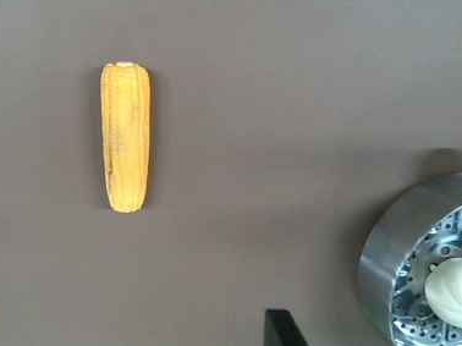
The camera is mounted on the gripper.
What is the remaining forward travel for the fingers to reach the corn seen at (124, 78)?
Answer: 0.314 meters
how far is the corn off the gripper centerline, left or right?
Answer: 0.022 meters left
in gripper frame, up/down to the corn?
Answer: 0.091 meters up
